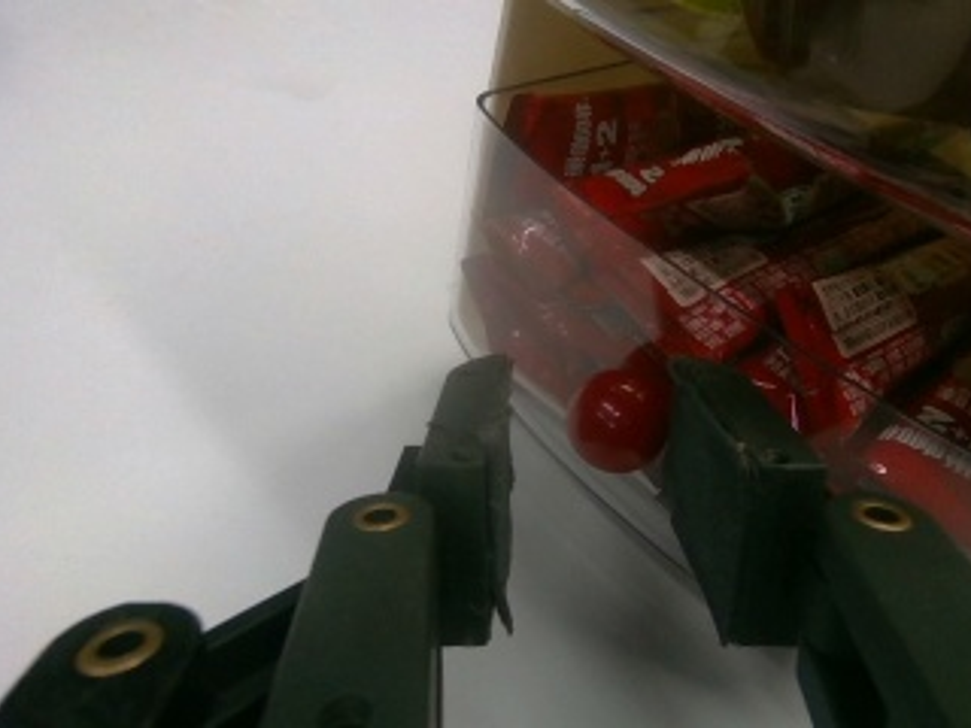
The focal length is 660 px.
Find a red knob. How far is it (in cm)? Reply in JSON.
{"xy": [623, 420], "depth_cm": 8.9}
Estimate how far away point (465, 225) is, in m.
0.151
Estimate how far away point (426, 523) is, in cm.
6.6
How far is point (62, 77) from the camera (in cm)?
25.2
